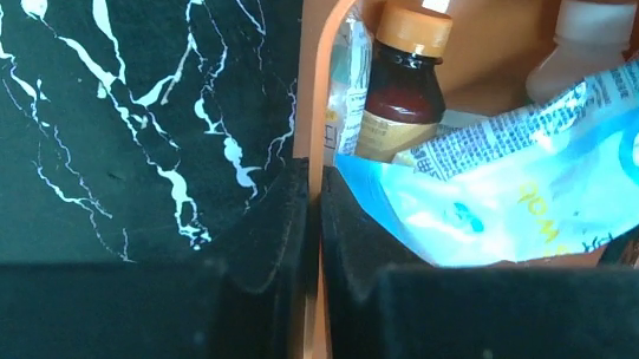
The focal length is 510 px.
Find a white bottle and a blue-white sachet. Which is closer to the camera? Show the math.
White bottle: pixel (580, 51), depth ≈ 20.5 cm
Blue-white sachet: pixel (586, 168), depth ≈ 16.4 cm
Depths: 16.4 < 20.5
Answer: blue-white sachet
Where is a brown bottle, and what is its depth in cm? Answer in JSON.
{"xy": [405, 78], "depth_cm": 18.0}
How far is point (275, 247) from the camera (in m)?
0.08
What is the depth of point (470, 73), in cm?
23.7
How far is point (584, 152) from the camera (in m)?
0.17
